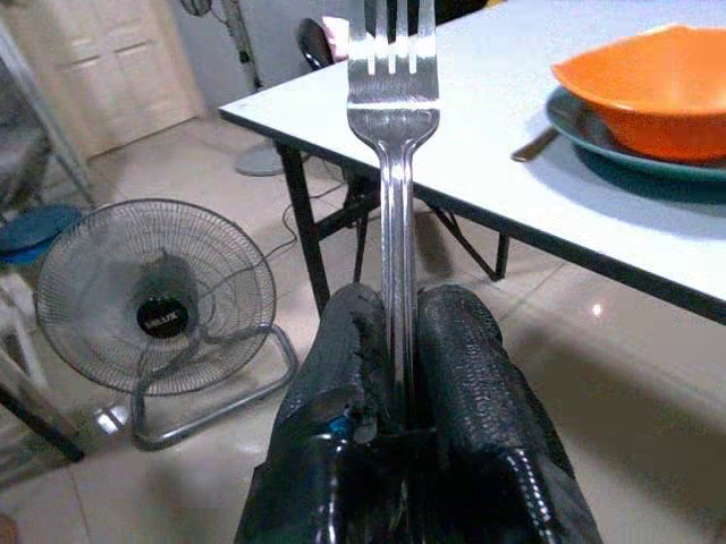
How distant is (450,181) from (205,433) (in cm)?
83.6

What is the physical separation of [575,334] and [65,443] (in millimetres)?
1121

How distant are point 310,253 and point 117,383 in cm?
46.0

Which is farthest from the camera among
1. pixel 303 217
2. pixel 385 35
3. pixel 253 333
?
pixel 253 333

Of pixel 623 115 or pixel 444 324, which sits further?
pixel 623 115

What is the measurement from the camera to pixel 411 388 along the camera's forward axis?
8.2 centimetres

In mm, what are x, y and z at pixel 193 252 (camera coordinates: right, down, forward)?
(-323, -27, 871)

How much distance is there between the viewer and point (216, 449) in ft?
3.068

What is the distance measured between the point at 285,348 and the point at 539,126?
819 mm

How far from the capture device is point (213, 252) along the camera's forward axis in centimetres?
87.8

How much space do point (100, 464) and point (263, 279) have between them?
0.533 m

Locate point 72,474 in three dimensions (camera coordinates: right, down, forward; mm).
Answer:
(-614, 438, 964)

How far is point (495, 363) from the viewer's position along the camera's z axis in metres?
0.066

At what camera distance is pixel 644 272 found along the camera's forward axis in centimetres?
26.4

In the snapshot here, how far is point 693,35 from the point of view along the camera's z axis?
1.205 feet

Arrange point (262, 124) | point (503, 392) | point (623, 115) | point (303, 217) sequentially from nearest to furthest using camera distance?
point (503, 392) < point (623, 115) < point (262, 124) < point (303, 217)

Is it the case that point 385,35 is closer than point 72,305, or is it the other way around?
point 385,35

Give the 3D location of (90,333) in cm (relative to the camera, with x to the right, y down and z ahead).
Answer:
(-49.4, 12.2, 82.6)

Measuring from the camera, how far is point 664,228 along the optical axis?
28.9cm

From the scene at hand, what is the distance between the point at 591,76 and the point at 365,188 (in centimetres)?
44.5

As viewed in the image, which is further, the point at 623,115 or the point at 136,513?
the point at 136,513

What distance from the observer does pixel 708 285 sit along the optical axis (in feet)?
0.809

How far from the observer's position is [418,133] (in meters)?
0.112
